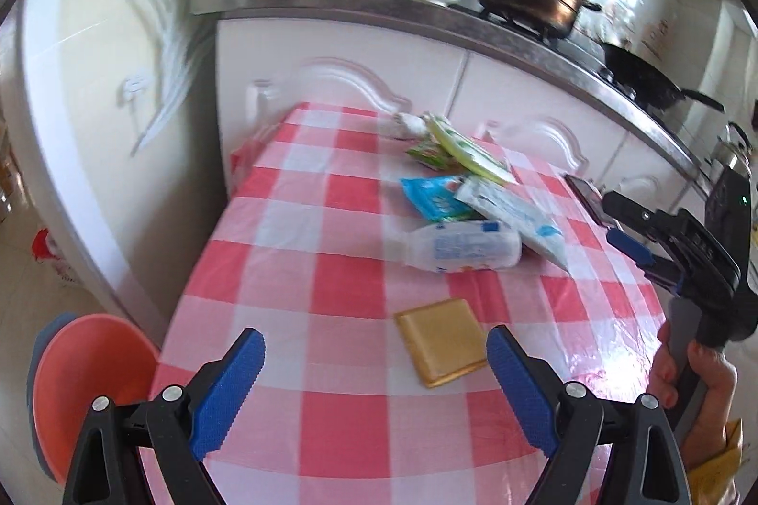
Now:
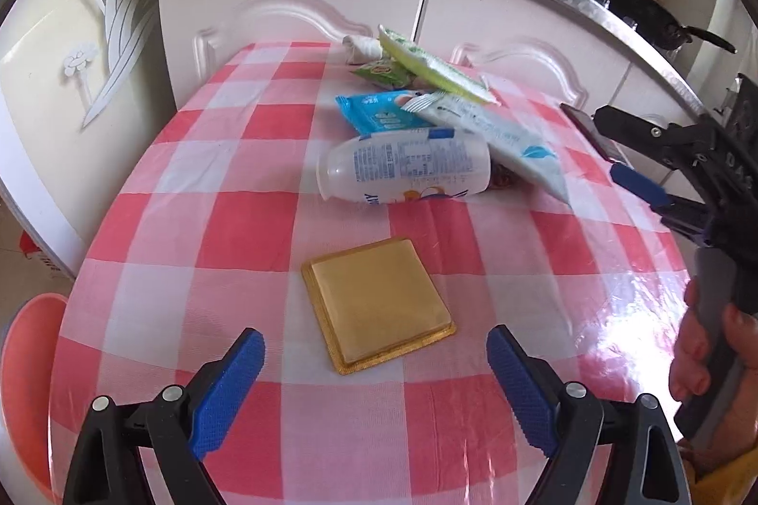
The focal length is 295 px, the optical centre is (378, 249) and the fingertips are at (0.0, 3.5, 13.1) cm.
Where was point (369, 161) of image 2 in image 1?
[444, 245]
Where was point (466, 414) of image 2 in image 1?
[505, 412]
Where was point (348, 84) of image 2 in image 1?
[398, 160]
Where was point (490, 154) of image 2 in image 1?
[520, 240]
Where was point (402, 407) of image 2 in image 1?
[466, 408]
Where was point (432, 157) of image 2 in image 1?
[486, 245]
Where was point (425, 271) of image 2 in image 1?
[476, 321]
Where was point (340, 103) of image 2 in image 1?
[404, 184]
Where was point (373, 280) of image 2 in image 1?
[445, 327]
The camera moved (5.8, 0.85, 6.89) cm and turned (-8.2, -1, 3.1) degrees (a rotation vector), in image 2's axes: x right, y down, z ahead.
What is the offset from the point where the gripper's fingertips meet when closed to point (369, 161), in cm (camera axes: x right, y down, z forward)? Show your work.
Same point in image 1: (444, 245)
Lens distortion: small
With the camera's turn undone = (444, 245) rotated by (8.2, 1, -3.1) degrees = (449, 199)
Disparity in x = 449 - 369 = 80 px
Pixels from centre = 449 - 378 = 71 px
Depth = (focal length * move right - pixels from centre * move ahead) / disparity = (295 * 5.8 - 71 * 6.89) / 80 = (1711 - 489.19) / 80 = 1221.81 / 80 = 15.3 cm
Right of the camera ≈ -0.5 cm
Down from the camera ≈ -4.7 cm
Offset = (right, down, depth) - fingertips = (-0.5, -4.7, 15.3) - (0.0, 3.5, 13.1) = (-0.5, -8.2, 2.2) cm
Between the fingers? no
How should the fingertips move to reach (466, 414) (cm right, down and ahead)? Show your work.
Same point in image 1: (505, 412)
Lens distortion: too large to triangulate
Depth ≈ 12.1 cm
Right of the camera ≈ 4.2 cm
Down from the camera ≈ 7.9 cm
Offset = (right, down, depth) - fingertips = (4.2, 7.9, 12.1) - (0.0, 3.5, 13.1) = (4.2, 4.4, -1.0) cm
Between the fingers? no
